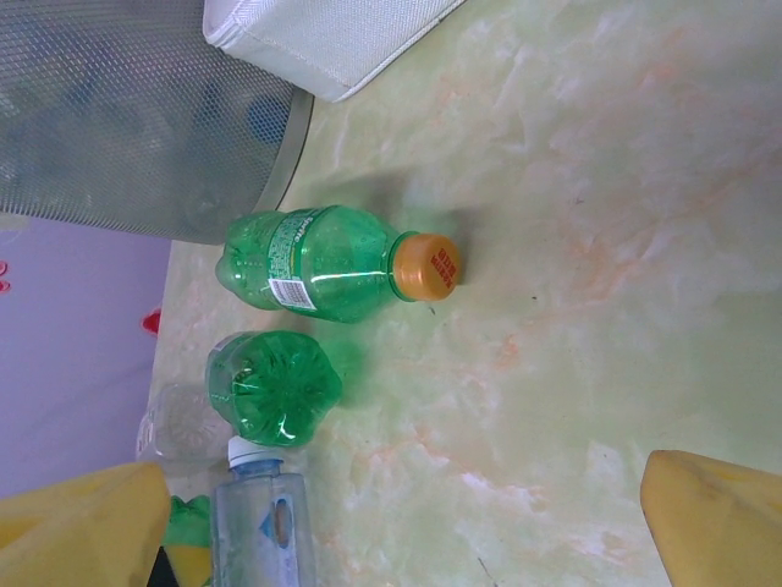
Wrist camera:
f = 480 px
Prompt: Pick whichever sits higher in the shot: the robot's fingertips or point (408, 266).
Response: Point (408, 266)

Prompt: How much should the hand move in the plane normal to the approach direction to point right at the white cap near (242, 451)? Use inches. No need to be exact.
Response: Left by 4 in, then down by 5 in

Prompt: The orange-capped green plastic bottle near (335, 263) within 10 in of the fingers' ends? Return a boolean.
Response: True

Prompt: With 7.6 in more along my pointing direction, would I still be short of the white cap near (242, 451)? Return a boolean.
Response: False

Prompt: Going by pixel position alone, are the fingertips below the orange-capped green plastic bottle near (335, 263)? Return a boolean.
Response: True

